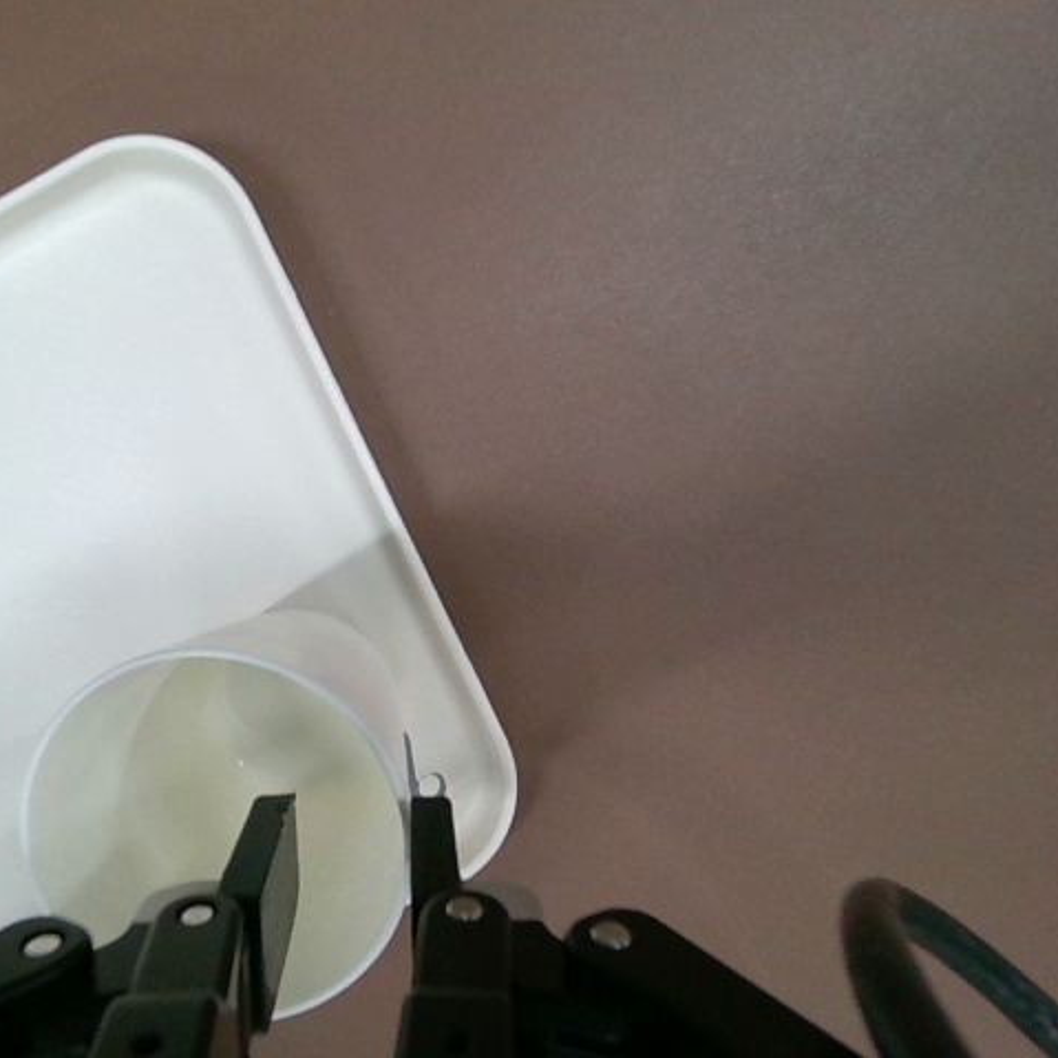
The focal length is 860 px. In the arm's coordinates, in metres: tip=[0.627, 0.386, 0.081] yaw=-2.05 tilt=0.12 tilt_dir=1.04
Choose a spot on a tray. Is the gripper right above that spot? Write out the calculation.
Tray: at (356, 504)
Where the gripper would land: (394, 723)
Gap right in the image ≈ -0.011 m
Gap up in the image ≈ 0.060 m
Image right, in the arm's axes = (cos(yaw), sin(yaw)) = (cos(-2.05), sin(-2.05)) = (-0.461, -0.887)
Image up, in the arm's axes = (-sin(yaw), cos(yaw)) = (0.887, -0.461)
Move = gap right * image right + gap up * image up = -0.011 * (-0.461, -0.887) + 0.060 * (0.887, -0.461) = (0.058, -0.018) m
Target = tip + move = (0.627, 0.386) + (0.058, -0.018) = (0.685, 0.368) m
Length of the move = sqrt(0.058^2 + (-0.018)^2) = 0.061 m
Lined up (within 0.02 m)? 0.061 >= 0.02, so no
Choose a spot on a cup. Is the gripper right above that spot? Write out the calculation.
Cup: at (202, 824)
Where the gripper would land: (394, 723)
Gap right in the image ≈ -0.047 m
Gap up in the image ≈ -0.020 m
Image right, in the arm's axes = (cos(yaw), sin(yaw)) = (cos(-2.05), sin(-2.05)) = (-0.461, -0.887)
Image up, in the arm's axes = (-sin(yaw), cos(yaw)) = (0.887, -0.461)
Move = gap right * image right + gap up * image up = -0.047 * (-0.461, -0.887) + (-0.020) * (0.887, -0.461) = (0.004, 0.051) m
Target = tip + move = (0.627, 0.386) + (0.004, 0.051) = (0.631, 0.437) m
Length of the move = sqrt(0.004^2 + 0.051^2) = 0.051 m
Lined up (within 0.02 m)? 0.051 >= 0.02, so no
